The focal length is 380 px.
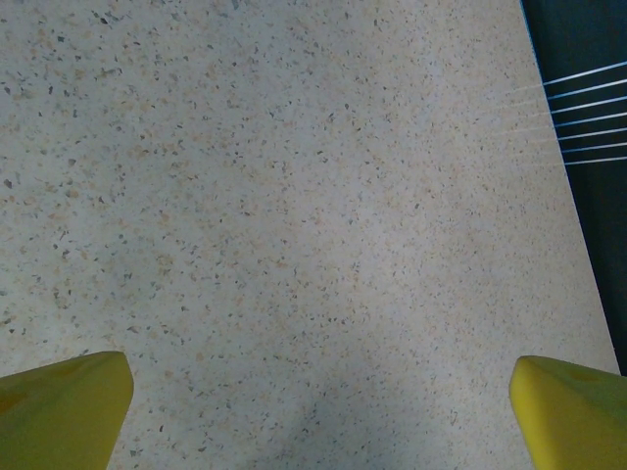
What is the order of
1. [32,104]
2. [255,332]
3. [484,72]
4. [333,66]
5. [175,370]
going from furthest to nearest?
[484,72] → [333,66] → [255,332] → [175,370] → [32,104]

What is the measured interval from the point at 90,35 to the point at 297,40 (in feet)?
0.371

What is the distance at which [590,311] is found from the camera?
53.7cm

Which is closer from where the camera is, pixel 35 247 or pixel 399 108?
pixel 35 247

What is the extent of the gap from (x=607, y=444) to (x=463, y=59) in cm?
33.5

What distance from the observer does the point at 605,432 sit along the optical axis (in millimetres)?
66

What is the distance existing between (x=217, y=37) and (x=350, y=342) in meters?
0.209

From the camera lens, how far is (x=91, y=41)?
168mm

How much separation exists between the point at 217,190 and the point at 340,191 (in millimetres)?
87

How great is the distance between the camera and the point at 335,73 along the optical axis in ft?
0.816

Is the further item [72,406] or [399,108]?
[399,108]

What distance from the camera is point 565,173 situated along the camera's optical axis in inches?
18.30

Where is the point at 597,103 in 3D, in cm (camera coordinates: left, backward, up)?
(-31.7, -42.1, 14.7)

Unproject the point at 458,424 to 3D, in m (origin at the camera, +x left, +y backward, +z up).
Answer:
(-0.138, -0.357, -0.180)

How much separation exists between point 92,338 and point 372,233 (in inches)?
7.24

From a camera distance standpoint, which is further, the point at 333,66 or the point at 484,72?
the point at 484,72

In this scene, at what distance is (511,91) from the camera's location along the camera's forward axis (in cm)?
38.0

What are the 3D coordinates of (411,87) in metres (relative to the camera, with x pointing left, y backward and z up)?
(-0.076, -0.293, 0.113)

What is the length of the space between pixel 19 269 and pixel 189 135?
0.097 m

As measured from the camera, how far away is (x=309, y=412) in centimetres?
25.2

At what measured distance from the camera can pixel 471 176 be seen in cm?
34.6

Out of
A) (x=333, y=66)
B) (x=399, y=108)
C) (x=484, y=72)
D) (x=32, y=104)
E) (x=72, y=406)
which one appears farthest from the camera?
(x=484, y=72)

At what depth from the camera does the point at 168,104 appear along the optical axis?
18.9cm
